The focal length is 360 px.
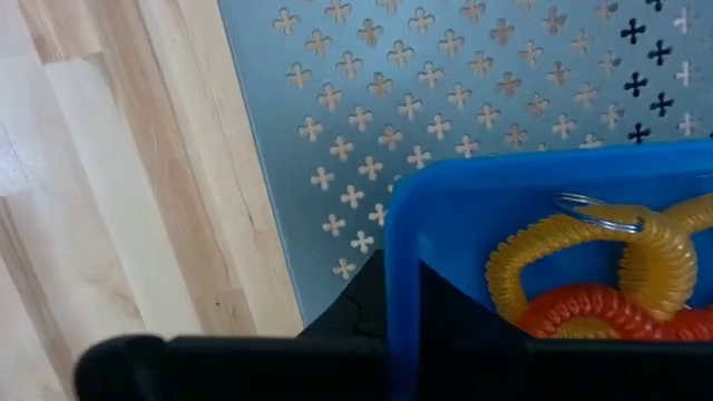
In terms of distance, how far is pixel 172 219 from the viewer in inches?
10.87

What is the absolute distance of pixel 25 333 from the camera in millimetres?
291

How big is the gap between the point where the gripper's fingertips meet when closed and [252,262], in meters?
0.200

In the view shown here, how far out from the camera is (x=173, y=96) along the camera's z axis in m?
0.259

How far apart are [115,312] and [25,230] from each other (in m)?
0.091

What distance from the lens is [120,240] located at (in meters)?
0.278

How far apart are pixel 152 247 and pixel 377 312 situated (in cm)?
26.8

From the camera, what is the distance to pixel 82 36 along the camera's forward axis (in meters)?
0.250

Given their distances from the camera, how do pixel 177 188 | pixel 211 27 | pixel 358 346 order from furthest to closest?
pixel 177 188 → pixel 211 27 → pixel 358 346

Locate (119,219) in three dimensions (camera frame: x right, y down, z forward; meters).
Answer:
(-0.182, 0.013, 0.275)

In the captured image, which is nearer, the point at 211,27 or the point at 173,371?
the point at 173,371

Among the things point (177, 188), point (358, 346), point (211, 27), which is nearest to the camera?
point (358, 346)

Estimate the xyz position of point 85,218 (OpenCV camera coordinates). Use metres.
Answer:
(-0.208, 0.012, 0.275)

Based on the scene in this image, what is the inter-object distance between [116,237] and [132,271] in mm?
29

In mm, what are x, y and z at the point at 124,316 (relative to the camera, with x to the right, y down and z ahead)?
(-188, 92, 291)

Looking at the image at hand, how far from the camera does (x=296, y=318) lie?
0.964ft

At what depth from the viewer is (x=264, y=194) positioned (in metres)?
0.274

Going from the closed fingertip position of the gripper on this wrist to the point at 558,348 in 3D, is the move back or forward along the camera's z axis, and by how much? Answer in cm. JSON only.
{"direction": "back", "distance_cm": 7.5}

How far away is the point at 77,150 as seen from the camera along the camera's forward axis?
0.869ft

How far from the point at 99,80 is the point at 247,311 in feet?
0.661

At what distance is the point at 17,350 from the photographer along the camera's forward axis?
0.294 meters

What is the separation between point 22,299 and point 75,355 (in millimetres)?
61

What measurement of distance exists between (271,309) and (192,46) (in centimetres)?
20.5

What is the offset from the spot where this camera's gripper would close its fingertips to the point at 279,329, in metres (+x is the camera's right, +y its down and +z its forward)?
(-0.075, 0.084, 0.186)

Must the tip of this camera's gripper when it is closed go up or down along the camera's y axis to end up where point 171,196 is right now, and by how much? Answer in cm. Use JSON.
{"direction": "up", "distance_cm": 2.4}

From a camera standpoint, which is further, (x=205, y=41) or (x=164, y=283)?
(x=164, y=283)

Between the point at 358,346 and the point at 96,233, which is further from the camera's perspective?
the point at 96,233
